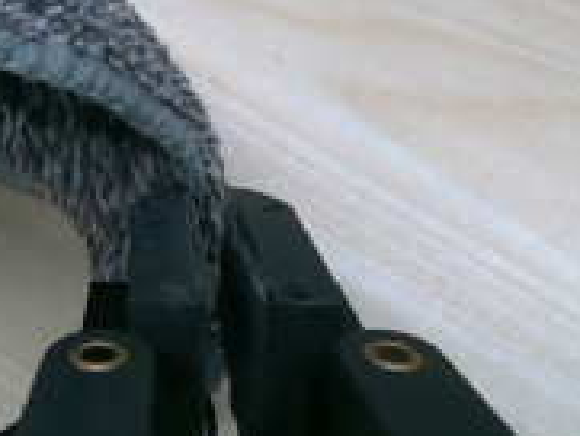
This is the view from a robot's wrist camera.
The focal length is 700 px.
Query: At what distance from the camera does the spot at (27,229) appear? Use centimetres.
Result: 13.5 cm
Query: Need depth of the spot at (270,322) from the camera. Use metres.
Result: 0.074 m
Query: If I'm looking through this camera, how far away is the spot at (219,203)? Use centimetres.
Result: 9.3 cm
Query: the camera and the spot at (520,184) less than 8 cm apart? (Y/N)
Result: N
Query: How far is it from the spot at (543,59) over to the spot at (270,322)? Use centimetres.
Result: 12.0 cm
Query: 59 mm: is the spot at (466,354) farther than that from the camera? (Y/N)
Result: Y
